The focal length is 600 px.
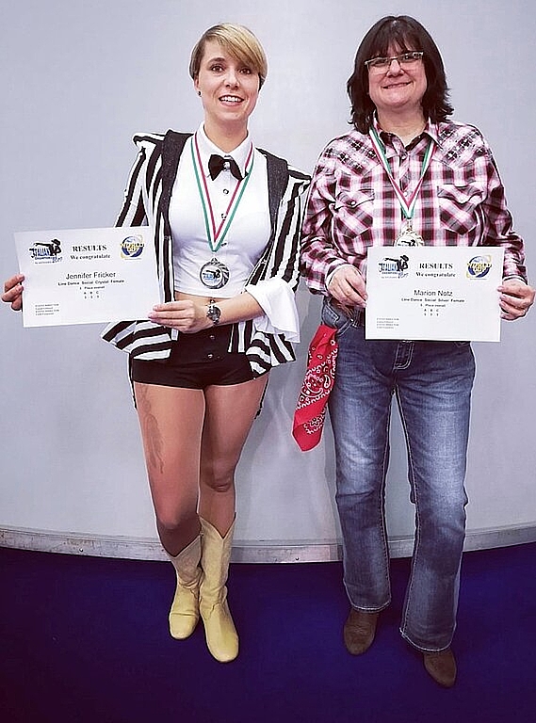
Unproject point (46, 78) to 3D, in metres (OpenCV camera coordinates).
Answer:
(-0.81, -1.03, 2.20)

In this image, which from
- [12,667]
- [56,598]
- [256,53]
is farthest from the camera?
[56,598]

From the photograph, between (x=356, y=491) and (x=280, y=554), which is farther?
(x=280, y=554)

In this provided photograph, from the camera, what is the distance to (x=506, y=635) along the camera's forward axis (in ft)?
6.67

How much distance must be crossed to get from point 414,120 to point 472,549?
5.95 ft

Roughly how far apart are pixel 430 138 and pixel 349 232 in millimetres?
310

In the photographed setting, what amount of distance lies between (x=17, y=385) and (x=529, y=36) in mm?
2363

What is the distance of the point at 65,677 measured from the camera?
1.86m

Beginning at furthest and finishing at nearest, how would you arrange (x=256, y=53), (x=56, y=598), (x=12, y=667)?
(x=56, y=598) > (x=12, y=667) > (x=256, y=53)

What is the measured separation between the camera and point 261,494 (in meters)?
2.47

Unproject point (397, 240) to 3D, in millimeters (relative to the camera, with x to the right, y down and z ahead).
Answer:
(321, -301, 1504)

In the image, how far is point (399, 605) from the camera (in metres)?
2.17

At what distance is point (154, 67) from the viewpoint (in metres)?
2.16

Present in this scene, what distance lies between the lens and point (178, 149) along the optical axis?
1.62m

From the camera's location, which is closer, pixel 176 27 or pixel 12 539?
pixel 176 27

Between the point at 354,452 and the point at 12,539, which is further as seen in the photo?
the point at 12,539

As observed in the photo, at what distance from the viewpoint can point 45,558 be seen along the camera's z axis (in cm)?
254

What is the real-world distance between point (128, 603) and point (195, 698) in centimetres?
54

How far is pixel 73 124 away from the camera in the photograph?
2215 mm

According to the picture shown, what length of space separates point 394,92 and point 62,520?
207 cm

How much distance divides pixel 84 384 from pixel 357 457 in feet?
4.02

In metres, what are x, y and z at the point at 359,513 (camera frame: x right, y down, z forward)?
(0.27, 0.45, 1.78)

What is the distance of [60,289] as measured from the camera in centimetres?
151
